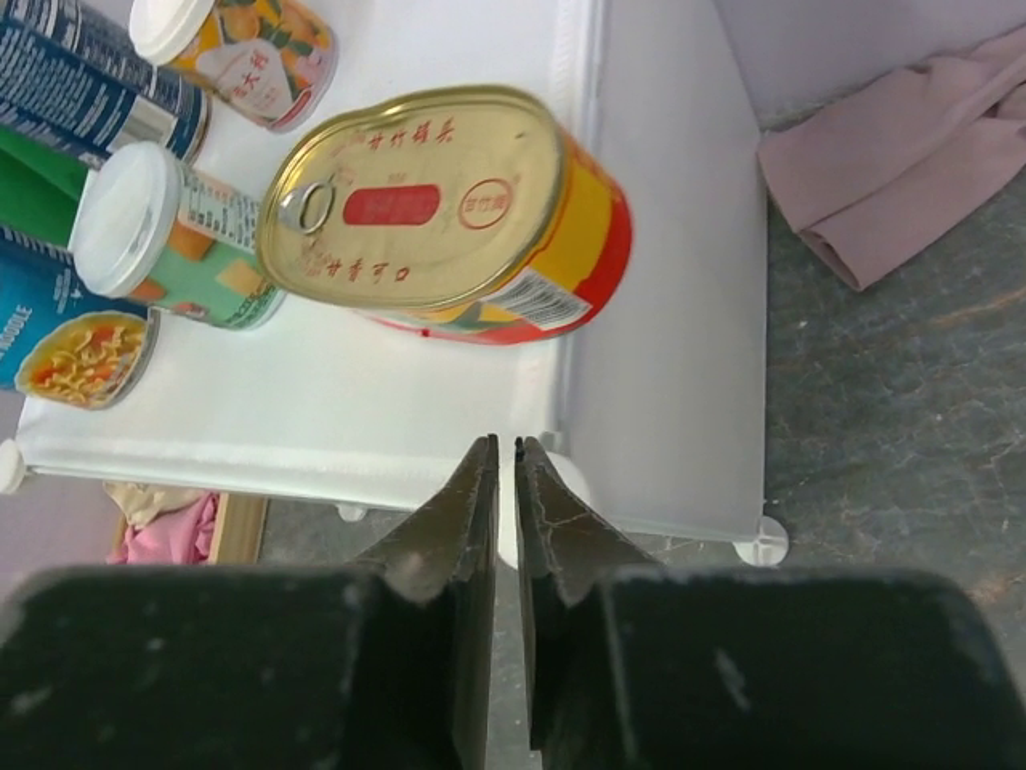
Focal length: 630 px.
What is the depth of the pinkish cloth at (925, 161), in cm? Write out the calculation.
Actual size ≈ 11.3 cm
Opposite edges: (882, 79), (957, 222)
Size in the image = √((957 − 882)² + (222 − 79)²) = 161 px
Distance = focal length × actual size / size in the image = 630 × 11.3 / 161 = 44.2 cm
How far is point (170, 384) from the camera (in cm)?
33.7
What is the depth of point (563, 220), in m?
0.160
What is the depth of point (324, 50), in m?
0.317
